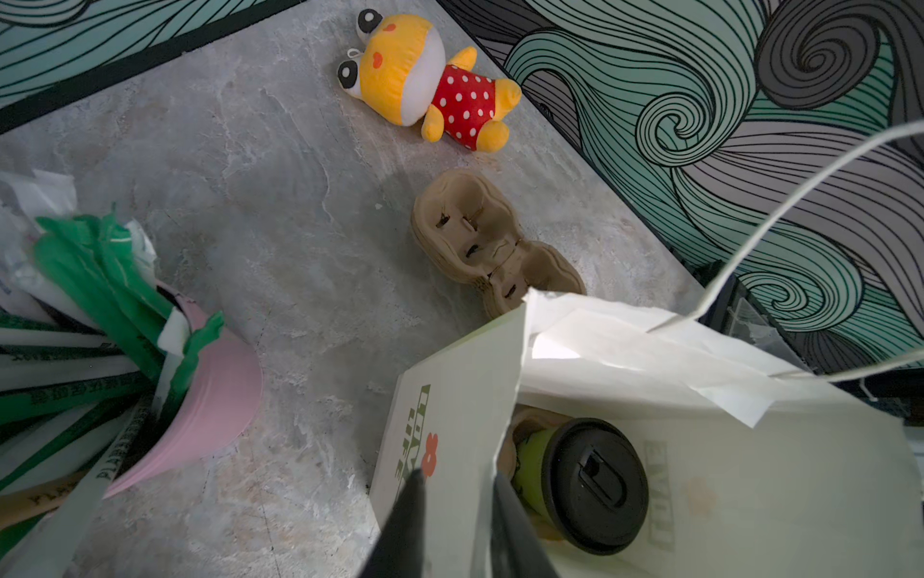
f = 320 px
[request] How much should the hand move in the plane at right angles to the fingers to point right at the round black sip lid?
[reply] 4.1 inches right and 5.3 inches down, then it's aligned.
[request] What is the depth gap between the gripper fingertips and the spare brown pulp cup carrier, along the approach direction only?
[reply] 12.3 inches from the fingertips.
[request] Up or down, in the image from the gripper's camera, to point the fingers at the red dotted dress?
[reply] Shift up, then it points at the red dotted dress.
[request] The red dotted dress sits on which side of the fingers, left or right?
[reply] It's right for the red dotted dress.
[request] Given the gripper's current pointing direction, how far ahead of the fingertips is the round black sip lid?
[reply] 3.6 inches in the pointing direction.
